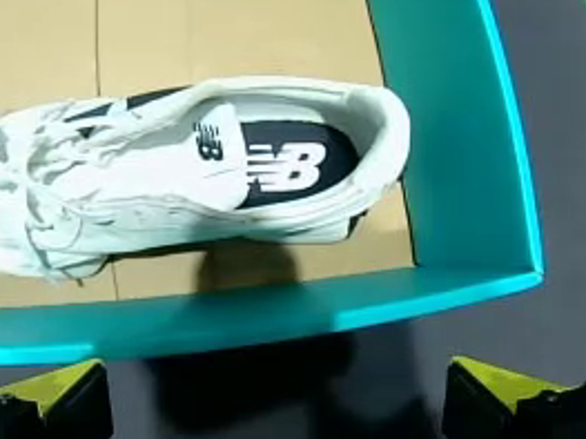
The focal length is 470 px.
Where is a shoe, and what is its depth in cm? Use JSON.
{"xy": [275, 159], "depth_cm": 27.6}
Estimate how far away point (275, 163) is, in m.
0.276
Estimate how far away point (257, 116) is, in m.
0.267
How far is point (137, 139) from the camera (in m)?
0.226
